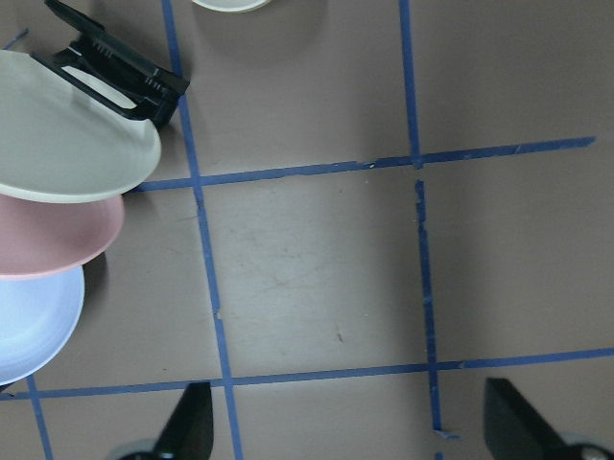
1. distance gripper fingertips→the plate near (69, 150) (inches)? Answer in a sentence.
Distance is 14.0 inches.
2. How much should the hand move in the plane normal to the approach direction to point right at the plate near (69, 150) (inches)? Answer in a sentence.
Move 9.0 inches to the left and 4.0 inches up.
